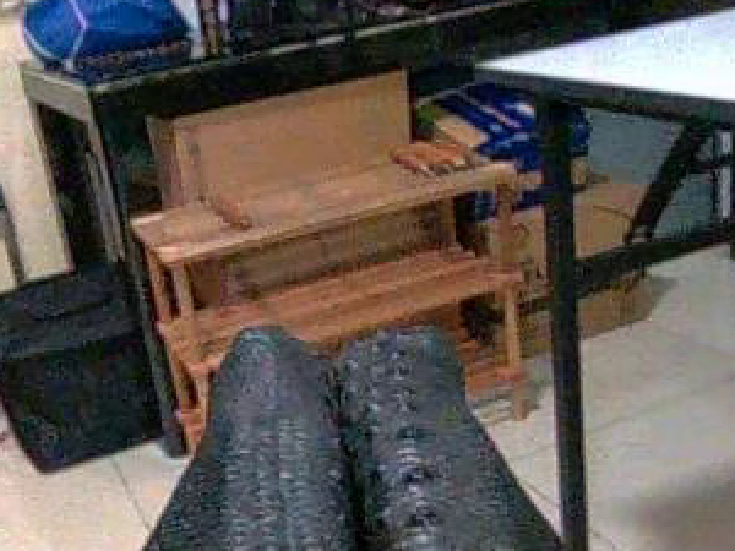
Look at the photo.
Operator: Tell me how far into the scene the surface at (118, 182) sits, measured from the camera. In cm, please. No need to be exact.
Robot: 161 cm
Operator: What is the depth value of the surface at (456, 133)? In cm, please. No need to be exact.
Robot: 184 cm
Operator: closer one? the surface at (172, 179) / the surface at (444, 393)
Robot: the surface at (444, 393)
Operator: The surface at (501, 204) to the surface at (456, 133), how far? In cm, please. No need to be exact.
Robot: 23 cm
